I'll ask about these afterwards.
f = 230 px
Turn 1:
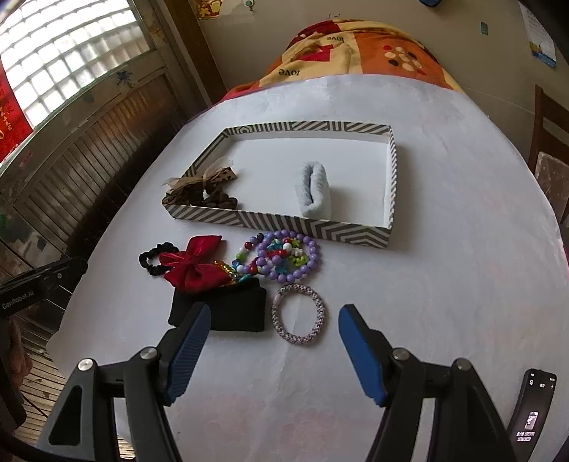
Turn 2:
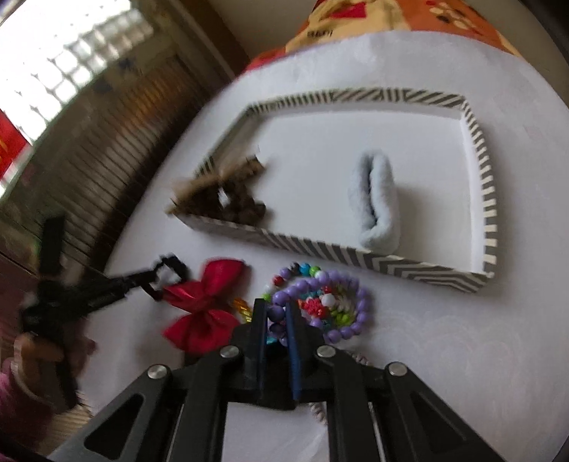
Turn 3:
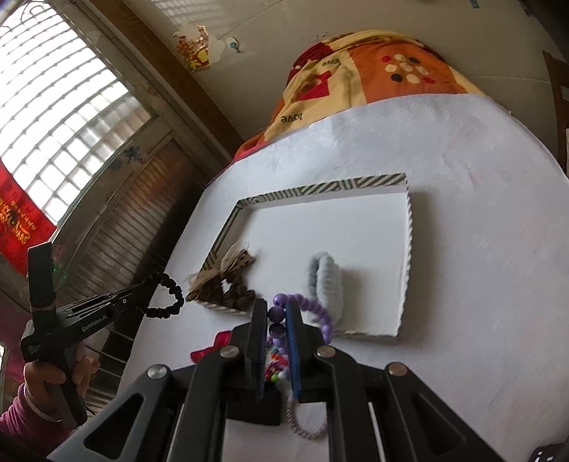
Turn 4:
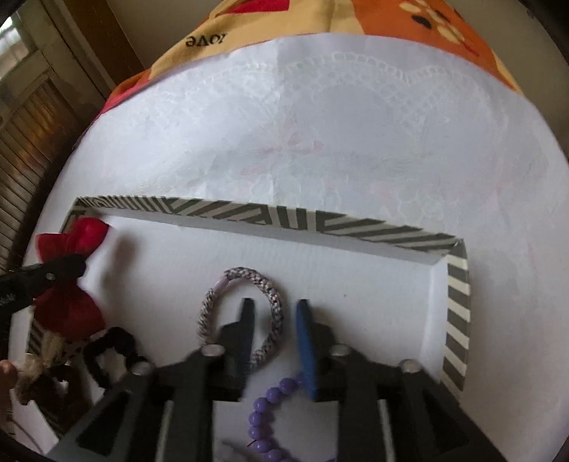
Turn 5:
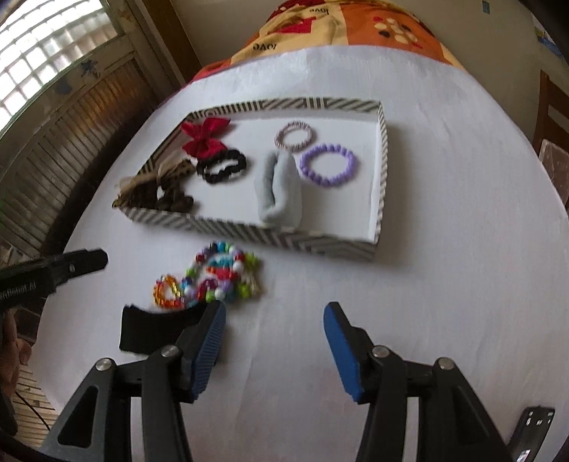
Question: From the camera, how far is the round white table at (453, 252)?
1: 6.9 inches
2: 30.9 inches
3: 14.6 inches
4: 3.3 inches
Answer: 1

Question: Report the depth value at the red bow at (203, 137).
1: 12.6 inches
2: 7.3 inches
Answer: 1

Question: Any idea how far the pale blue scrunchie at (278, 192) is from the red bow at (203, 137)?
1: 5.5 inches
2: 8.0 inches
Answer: 2

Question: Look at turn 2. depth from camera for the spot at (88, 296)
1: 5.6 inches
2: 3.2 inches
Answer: 1

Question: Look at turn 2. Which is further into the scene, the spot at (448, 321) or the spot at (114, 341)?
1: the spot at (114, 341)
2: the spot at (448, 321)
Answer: 1

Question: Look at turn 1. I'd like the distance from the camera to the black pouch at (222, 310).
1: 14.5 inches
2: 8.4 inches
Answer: 2

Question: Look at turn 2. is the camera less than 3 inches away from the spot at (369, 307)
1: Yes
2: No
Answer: 2

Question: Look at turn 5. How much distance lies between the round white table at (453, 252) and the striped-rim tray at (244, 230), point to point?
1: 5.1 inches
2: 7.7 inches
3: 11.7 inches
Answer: 2

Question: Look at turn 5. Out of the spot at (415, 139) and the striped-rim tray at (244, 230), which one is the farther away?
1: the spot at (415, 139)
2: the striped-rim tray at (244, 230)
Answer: 1

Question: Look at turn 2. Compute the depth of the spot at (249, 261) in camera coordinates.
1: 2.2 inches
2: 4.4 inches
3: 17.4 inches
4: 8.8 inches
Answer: 4

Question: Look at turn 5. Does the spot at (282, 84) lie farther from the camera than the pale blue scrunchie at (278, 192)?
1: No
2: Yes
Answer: 2

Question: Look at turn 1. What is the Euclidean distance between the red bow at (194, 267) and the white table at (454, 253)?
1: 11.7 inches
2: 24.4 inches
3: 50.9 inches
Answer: 1

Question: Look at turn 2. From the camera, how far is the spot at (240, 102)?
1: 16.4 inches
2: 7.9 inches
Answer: 1

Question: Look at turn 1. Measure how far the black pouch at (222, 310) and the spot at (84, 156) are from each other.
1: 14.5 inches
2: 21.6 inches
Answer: 2

